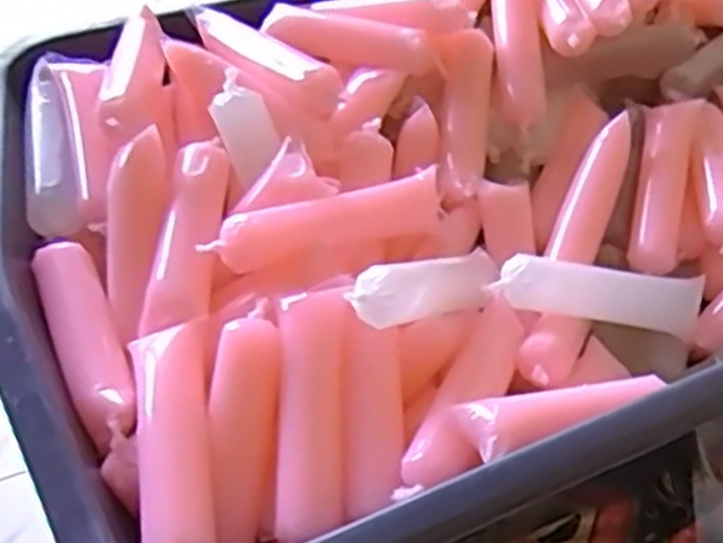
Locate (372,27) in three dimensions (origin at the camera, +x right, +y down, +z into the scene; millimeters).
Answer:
(8, -135, 493)

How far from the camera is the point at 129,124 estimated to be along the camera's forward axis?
43.6 cm

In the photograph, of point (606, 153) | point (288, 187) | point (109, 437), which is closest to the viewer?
point (109, 437)

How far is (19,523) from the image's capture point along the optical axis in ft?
4.081

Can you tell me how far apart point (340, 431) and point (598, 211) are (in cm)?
19.8

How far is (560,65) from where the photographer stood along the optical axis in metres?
0.506

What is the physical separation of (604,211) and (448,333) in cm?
12.8

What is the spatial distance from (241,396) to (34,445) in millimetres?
77

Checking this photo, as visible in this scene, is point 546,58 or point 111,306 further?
point 546,58

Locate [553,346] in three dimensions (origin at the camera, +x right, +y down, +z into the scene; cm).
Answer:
(8.8, 3.4, 38.6)

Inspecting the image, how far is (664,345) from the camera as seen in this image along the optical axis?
434 millimetres

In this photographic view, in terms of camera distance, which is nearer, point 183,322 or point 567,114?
point 183,322

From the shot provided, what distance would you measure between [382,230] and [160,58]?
170mm

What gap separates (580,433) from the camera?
1.049 feet

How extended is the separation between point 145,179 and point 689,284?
0.906ft

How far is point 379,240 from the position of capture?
424 millimetres

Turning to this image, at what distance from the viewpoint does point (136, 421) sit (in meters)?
0.361

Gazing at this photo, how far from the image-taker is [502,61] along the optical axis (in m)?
0.511

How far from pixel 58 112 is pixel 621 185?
0.303 meters

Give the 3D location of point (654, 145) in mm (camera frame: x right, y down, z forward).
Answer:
(167, -72, 480)

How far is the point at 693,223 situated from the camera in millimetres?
451

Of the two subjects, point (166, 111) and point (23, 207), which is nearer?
point (23, 207)

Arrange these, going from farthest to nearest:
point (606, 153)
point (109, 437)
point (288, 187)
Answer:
point (606, 153) → point (288, 187) → point (109, 437)
